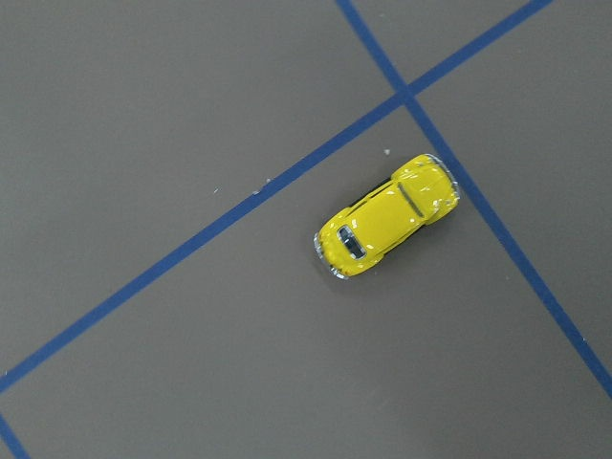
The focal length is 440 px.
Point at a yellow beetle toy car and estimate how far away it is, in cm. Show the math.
Position in the image: (419, 193)
Opposite edges: (322, 261), (450, 172)
Size in pixels = √((450 − 322)² + (261 − 172)²) = 156 px
True size ≈ 10.8 cm
Distance from the camera = focal length × true size / size in pixels = 440 × 10.8 / 156 = 30.5 cm
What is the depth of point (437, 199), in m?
0.299
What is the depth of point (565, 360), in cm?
31.2
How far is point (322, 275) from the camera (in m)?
0.318
